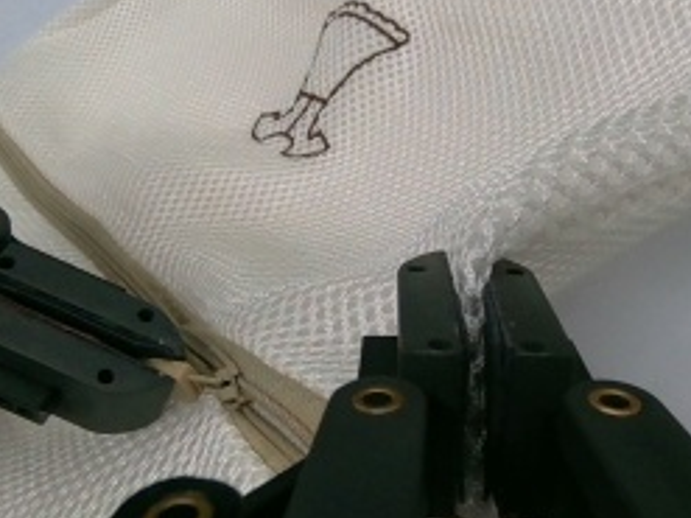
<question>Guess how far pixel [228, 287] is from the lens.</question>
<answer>0.219m</answer>
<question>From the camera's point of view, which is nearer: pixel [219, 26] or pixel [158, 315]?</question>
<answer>pixel [158, 315]</answer>
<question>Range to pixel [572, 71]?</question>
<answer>0.211m</answer>
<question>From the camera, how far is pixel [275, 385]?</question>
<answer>0.157m</answer>
